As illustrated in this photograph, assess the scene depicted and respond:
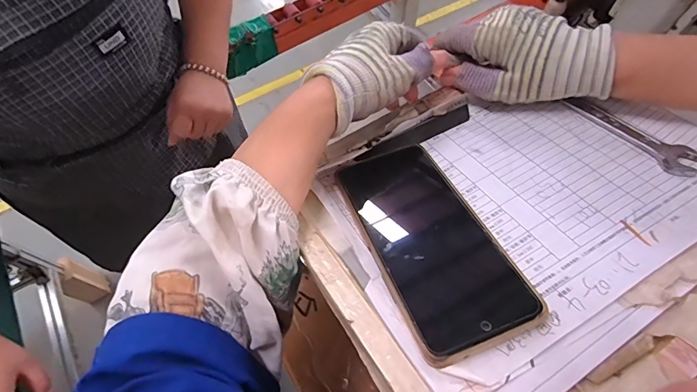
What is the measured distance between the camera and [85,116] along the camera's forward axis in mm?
487

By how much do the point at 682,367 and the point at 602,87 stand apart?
8.24 inches

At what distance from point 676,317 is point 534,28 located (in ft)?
0.73

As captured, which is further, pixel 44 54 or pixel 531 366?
pixel 44 54

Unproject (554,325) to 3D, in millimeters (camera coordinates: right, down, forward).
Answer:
(118, 74, 229)

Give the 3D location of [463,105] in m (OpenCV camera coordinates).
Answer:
(0.105, -0.083, 0.365)

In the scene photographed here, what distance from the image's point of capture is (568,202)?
11.19 inches

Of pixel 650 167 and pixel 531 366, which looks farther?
pixel 650 167

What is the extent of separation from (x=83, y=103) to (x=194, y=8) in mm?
193

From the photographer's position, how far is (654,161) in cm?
29.5

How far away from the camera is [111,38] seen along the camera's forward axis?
1.507 ft

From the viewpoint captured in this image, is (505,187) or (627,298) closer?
(627,298)

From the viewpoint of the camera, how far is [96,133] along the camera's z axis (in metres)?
0.50

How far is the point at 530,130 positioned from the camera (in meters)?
0.34

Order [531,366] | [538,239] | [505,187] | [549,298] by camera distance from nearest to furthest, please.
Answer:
[531,366], [549,298], [538,239], [505,187]

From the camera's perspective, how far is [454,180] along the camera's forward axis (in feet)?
1.02

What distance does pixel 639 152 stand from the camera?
303mm

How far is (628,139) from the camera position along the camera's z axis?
311 mm

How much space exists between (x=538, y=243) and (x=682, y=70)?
0.548ft

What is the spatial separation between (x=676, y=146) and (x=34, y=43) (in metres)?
0.60

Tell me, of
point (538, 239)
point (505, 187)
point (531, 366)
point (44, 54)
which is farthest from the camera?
point (44, 54)

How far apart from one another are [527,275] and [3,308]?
731 mm

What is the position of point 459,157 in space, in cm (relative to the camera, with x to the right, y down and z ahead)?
(9.0, -3.2, 32.6)
